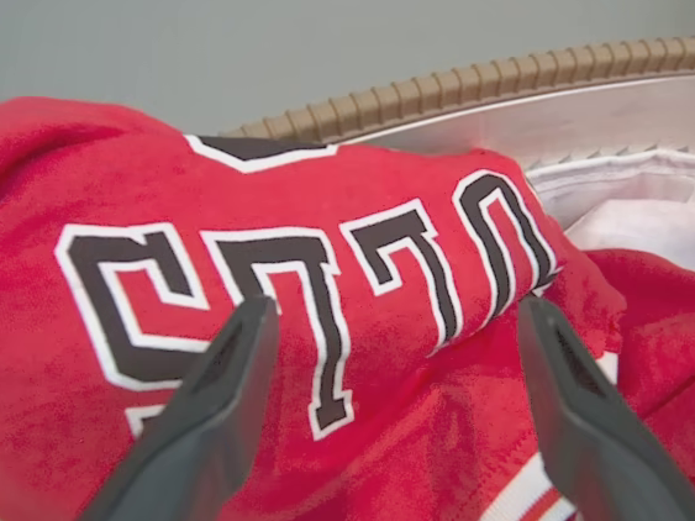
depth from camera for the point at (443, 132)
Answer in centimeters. 18.9 cm
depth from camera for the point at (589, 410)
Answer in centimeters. 7.7 cm
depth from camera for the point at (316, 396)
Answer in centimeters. 14.4 cm
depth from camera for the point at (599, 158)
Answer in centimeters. 22.9 cm
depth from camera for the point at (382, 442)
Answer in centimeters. 15.1 cm
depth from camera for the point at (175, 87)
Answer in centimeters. 34.6 cm
